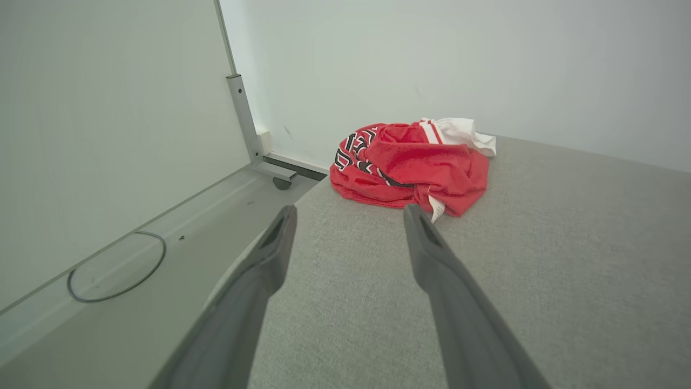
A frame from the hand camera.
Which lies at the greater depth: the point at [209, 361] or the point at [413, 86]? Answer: The point at [413, 86]
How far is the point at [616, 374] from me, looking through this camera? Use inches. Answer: Roughly 6.3 inches
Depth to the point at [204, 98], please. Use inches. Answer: Roughly 30.1 inches
